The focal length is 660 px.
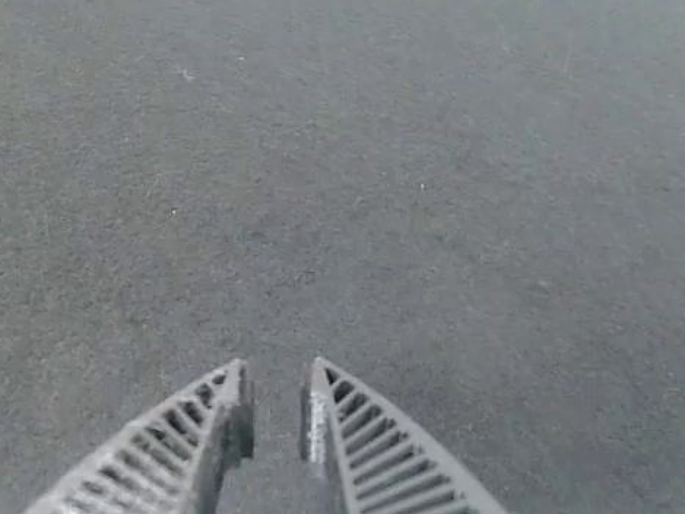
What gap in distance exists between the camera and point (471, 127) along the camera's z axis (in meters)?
0.267

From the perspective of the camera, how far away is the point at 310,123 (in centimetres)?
26.6

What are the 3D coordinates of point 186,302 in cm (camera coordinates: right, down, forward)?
(-5.1, 1.5, 21.5)

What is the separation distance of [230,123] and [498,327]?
13.2cm

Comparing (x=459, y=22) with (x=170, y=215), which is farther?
(x=459, y=22)

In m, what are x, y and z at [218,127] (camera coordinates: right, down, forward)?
(-0.050, -0.052, 0.264)

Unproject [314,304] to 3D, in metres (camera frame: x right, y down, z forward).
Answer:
(-0.009, 0.016, 0.216)

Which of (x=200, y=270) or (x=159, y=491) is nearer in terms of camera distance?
(x=159, y=491)

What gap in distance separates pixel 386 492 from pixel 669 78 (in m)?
0.262

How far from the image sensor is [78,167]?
24.9 centimetres

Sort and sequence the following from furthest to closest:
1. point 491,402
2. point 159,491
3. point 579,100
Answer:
point 579,100
point 491,402
point 159,491

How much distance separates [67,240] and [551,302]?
0.543ft

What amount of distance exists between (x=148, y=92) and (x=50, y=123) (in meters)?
0.041

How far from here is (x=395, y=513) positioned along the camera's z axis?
0.298ft

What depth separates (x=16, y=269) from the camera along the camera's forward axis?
8.69 inches

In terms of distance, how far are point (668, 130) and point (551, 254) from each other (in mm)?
87

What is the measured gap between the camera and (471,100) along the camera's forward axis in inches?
10.93

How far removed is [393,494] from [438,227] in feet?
0.497

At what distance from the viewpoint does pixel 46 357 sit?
201mm

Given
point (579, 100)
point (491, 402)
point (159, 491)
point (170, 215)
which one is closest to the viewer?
point (159, 491)

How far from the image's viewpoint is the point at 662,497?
18.6 cm

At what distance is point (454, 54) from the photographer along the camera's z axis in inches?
11.60

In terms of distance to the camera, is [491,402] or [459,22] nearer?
[491,402]
